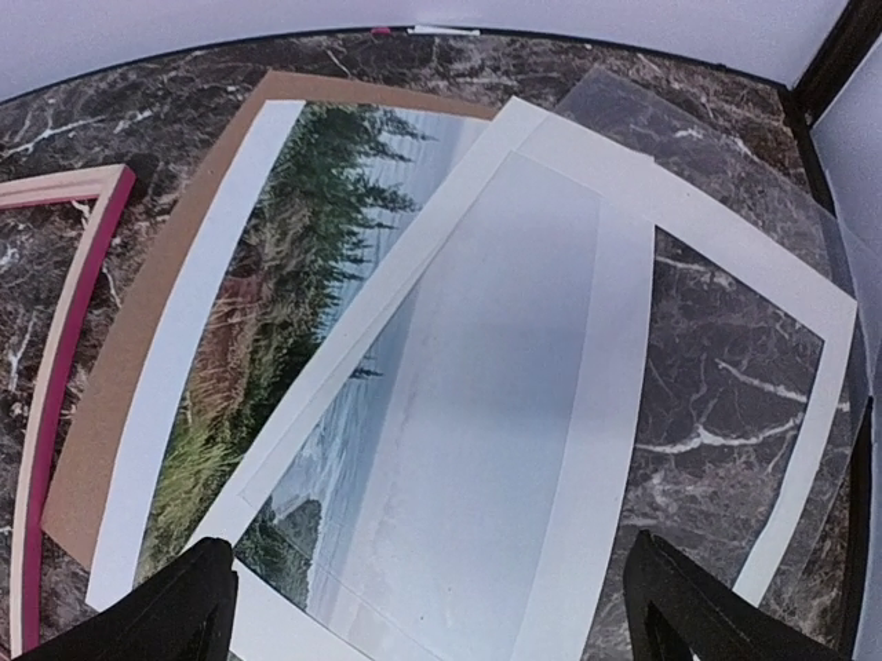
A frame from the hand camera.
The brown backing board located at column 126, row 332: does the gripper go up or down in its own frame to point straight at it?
Down

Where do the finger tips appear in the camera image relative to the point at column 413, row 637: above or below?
Above

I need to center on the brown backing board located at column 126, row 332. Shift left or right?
Left

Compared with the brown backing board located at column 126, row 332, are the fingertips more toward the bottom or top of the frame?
Bottom

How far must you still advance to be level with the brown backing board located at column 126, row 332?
0.192 metres

